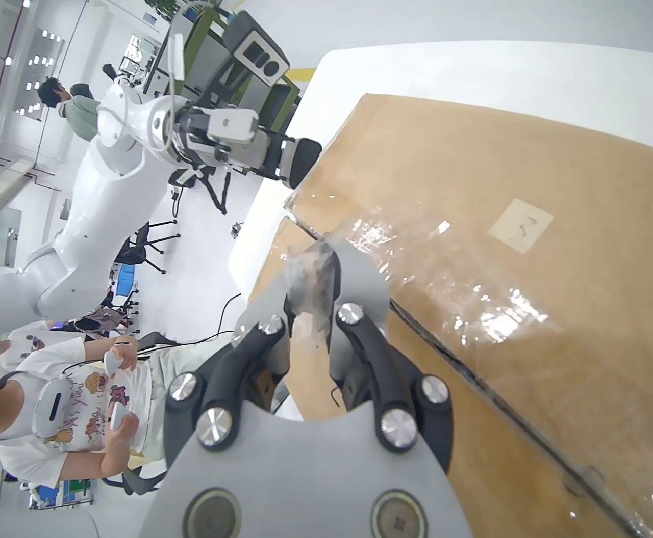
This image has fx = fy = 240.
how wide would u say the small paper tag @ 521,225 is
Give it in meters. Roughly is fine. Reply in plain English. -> Side to side, the width of the small paper tag @ 521,225 is about 0.02 m.
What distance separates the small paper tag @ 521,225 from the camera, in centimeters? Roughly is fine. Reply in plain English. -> The small paper tag @ 521,225 lies at roughly 11 cm from the camera.
